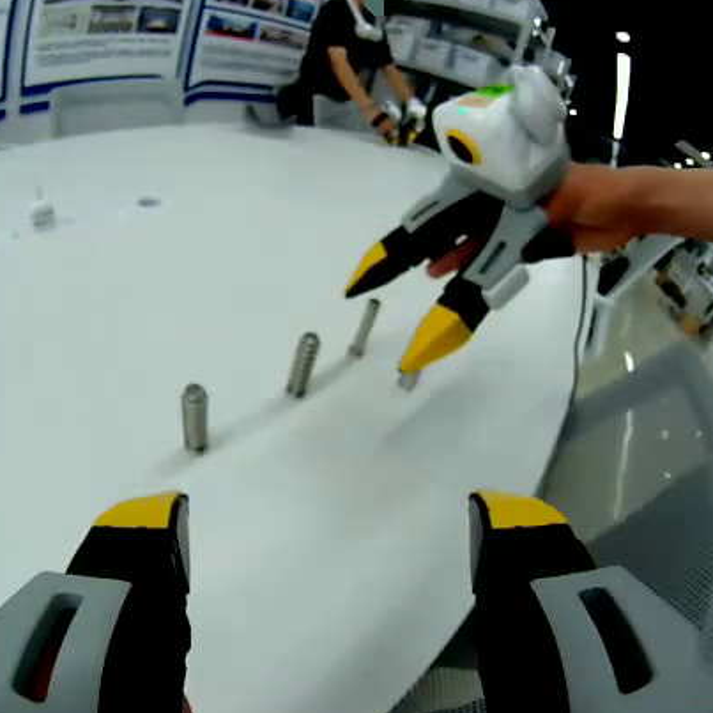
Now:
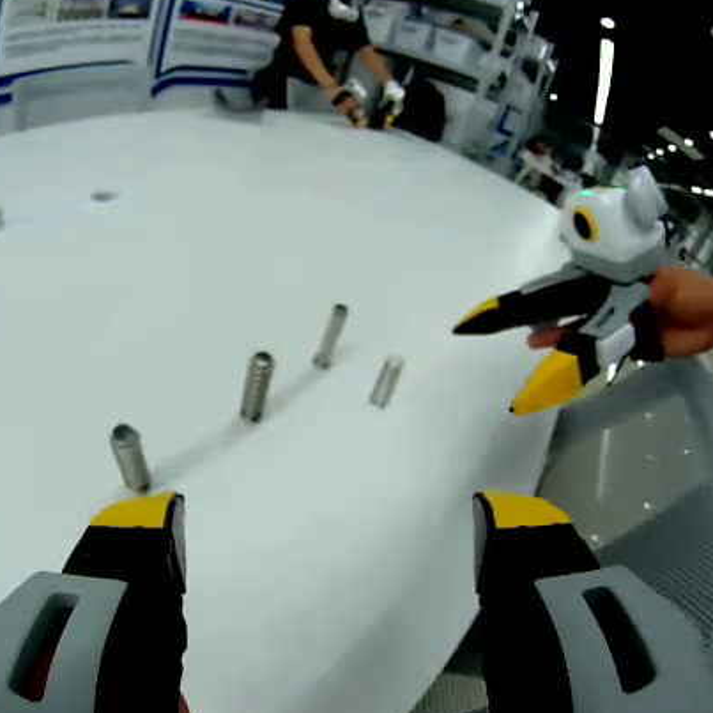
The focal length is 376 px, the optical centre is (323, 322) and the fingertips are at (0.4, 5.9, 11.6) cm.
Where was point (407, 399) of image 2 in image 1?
[433, 386]
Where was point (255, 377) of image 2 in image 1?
[303, 354]
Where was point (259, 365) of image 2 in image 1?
[307, 343]
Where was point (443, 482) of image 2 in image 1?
[465, 468]
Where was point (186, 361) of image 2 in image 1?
[236, 344]
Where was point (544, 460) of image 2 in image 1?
[553, 450]
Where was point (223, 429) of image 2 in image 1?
[272, 401]
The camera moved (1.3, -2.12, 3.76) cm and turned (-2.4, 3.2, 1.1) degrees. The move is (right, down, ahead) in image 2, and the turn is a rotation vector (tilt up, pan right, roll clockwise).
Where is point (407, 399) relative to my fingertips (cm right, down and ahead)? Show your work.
Same point in image 1: (433, 386)
Lens distortion: small
With the camera's turn undone = (433, 386) rotated by (2.4, -3.2, -1.1) degrees = (411, 367)
Shift in y = 367 - 399 = -32 px
Pixels from centre = 367 - 322 = 45 px
Depth = (focal length × move down - pixels from centre × move ahead) / shift = (376 × (-2.12) - 45 × 3.76) / (-32) = (-797.12 - 169.2) / (-32) = -966.32 / (-32) = 30.2 cm
Right of the camera ≈ 7.0 cm
Down from the camera ≈ 6.4 cm
From the fingertips = (right, down, depth) - fingertips = (7.0, 6.4, 30.2) - (0.4, 5.9, 11.6) = (6.6, 0.5, 18.6) cm
Would closing now pinch that exact spot? no
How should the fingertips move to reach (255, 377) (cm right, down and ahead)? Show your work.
Same point in image 1: (303, 354)
Lens distortion: small
With the camera's turn undone = (303, 354) rotated by (2.4, -3.2, -1.1) degrees = (282, 339)
Shift in y = 339 - 377 = -38 px
Pixels from centre = 339 - 322 = 17 px
Depth = (focal length × move down - pixels from centre × move ahead) / shift = (376 × (-2.12) - 17 × 3.76) / (-38) = (-797.12 - 63.92) / (-38) = -861.04 / (-38) = 22.7 cm
Right of the camera = (x - centre x) × depth / focal length = (255 - 323) × 22.7 / 376 = -4.1 cm
Down from the camera = (y - centre y) × depth / focal length = (377 - 322) × 22.7 / 376 = 3.3 cm
From the fingertips = (right, down, depth) - fingertips = (-4.1, 3.3, 22.7) - (0.4, 5.9, 11.6) = (-4.5, -2.6, 11.1) cm
Would closing now pinch that exact spot? no
